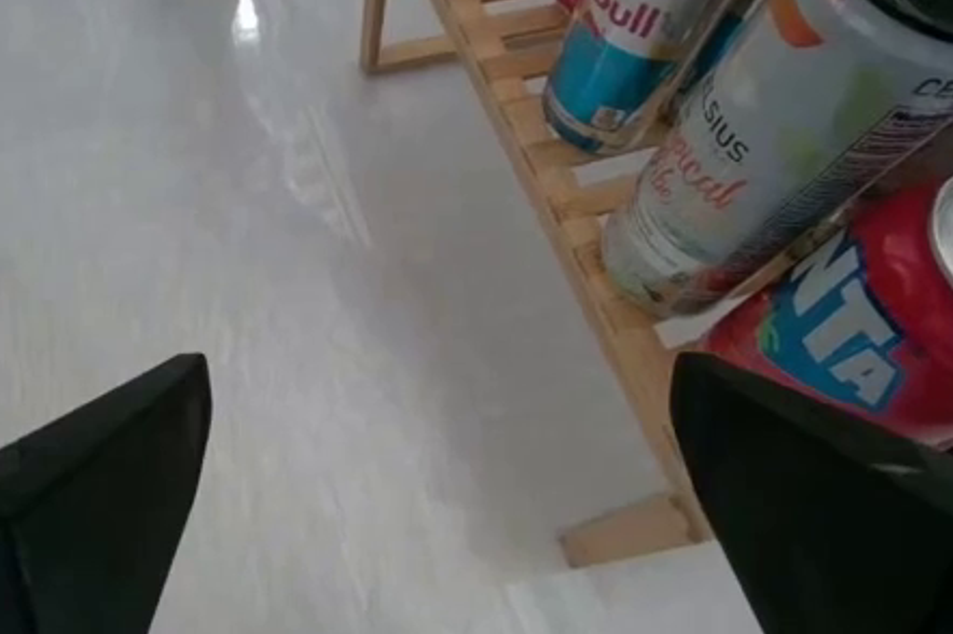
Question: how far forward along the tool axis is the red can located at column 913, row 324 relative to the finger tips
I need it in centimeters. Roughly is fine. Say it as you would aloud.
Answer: six centimetres

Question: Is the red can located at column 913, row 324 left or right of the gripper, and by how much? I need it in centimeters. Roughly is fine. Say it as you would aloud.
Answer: twelve centimetres to the right

